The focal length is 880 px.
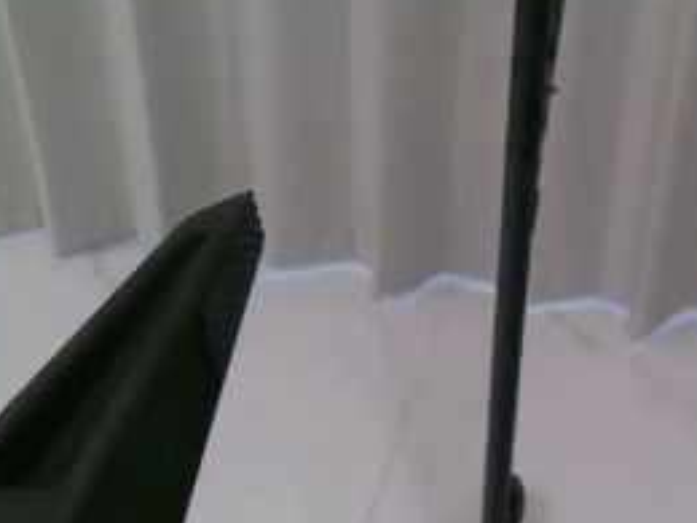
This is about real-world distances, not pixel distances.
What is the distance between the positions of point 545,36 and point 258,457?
76.6 centimetres

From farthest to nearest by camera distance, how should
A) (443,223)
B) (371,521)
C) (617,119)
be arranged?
1. (443,223)
2. (617,119)
3. (371,521)

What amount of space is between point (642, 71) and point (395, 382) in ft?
1.85

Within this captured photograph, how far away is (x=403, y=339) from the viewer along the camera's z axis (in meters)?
1.32

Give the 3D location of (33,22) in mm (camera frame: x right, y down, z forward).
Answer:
(-447, -348, 1361)

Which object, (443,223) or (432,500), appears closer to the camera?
(432,500)

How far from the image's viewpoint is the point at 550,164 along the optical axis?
49.51 inches

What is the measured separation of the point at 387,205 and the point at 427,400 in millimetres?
318

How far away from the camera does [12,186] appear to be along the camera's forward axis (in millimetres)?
1545

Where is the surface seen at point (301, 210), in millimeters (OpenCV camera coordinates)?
(-67, -81, 1436)

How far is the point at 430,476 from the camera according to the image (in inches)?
43.18

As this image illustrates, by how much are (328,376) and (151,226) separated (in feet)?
1.39

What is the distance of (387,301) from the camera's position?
1404 mm

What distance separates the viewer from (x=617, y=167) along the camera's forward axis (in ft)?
4.13

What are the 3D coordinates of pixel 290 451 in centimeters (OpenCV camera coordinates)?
(-6.6, 24.3, 114.3)

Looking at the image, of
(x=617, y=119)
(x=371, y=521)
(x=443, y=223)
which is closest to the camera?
(x=371, y=521)

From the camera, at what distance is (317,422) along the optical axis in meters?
1.18

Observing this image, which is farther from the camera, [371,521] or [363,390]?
[363,390]

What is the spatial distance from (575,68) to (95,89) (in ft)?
2.41

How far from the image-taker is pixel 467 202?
1.37 metres

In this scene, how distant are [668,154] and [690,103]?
7.9 centimetres

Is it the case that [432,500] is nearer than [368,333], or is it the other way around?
[432,500]

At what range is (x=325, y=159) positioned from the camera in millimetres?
1391
